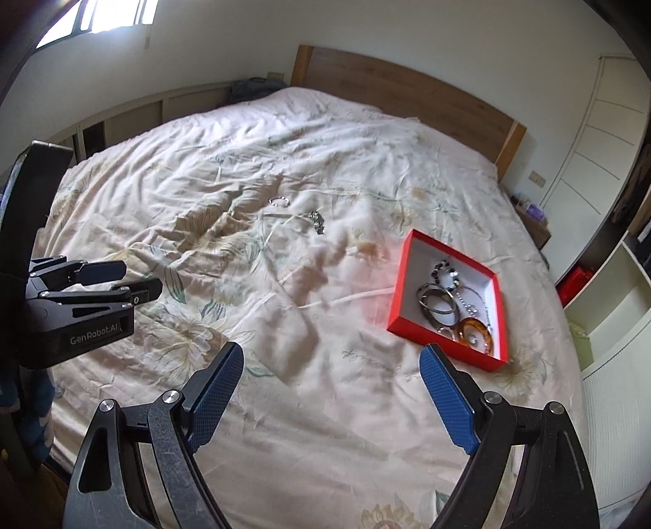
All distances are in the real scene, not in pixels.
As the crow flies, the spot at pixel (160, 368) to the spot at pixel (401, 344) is 12 inches.
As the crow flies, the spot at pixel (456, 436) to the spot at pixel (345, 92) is 82 inches.
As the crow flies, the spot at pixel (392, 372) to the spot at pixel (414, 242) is 10 inches.
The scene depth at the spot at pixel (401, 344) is 12 inches.
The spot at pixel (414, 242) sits 18 inches from the camera.
